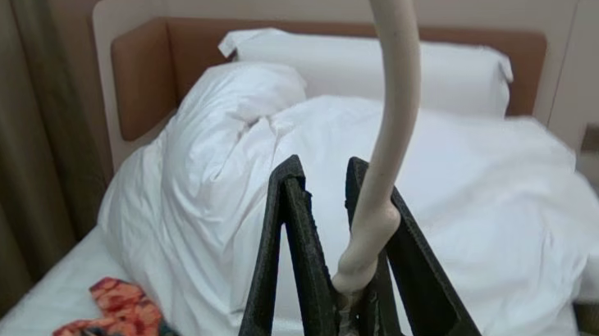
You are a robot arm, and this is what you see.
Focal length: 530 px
What's the spatial distance between the point at column 331, row 209 and the point at column 99, row 256?
A: 68.1 centimetres
B: 106.1 centimetres
-> A: 68.1 centimetres
What's the depth of the point at column 163, row 184 in this frame?
A: 70.9 centimetres
B: 108.3 centimetres
C: 46.3 centimetres
-> B: 108.3 centimetres
how about the point at column 331, row 209, is it farther than 60 centimetres from the camera
A: Yes
B: No
-> A: Yes
What is the distance between the camera and the point at column 99, row 256?
A: 254.5 centimetres
B: 129.2 centimetres
-> B: 129.2 centimetres
Straight-line distance, the point at column 173, row 127 to the point at column 595, row 284?
A: 59.1 centimetres
B: 94.5 centimetres
-> B: 94.5 centimetres
